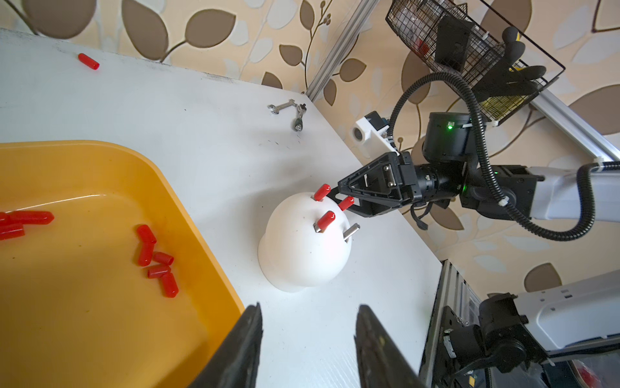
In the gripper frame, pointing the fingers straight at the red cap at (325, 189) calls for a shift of 20 millimeters to the right and 27 millimeters down.
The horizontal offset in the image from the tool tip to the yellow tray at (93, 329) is 179 millimeters to the left.
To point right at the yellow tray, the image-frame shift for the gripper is down.
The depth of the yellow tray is 179 millimeters.
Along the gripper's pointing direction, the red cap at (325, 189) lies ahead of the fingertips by 176 millimeters.
